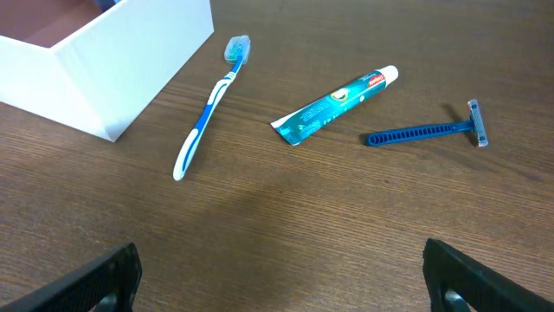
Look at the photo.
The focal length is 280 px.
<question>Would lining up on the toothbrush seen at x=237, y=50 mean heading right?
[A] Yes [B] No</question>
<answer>B</answer>
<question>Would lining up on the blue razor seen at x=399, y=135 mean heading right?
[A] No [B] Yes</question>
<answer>B</answer>
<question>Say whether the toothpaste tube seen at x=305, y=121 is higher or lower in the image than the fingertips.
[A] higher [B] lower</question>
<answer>A</answer>
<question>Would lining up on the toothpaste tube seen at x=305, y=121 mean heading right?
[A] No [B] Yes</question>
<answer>B</answer>
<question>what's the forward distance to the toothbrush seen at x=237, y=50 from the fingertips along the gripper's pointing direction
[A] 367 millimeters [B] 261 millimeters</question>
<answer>B</answer>
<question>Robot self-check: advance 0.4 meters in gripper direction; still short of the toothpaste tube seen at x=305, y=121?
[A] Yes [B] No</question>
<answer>B</answer>
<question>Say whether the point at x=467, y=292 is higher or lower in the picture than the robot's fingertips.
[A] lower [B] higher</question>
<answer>A</answer>
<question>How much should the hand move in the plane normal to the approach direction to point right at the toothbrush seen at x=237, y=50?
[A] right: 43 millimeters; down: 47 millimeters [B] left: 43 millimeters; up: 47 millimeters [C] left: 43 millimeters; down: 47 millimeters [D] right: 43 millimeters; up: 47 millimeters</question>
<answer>B</answer>
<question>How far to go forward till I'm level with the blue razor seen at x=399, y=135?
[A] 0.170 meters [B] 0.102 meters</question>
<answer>A</answer>
